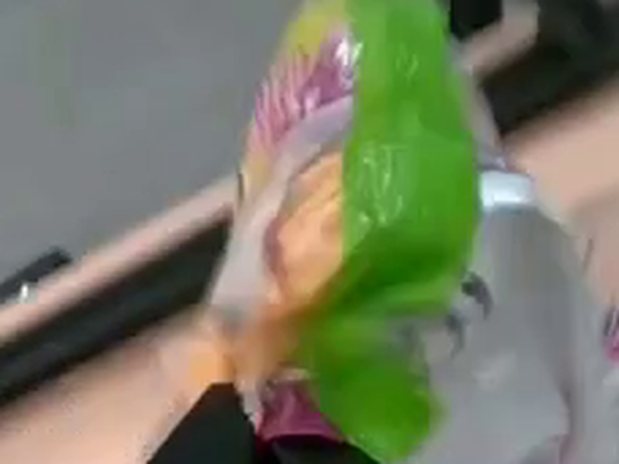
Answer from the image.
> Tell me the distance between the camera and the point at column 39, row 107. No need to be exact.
5 feet
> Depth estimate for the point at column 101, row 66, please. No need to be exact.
5 feet
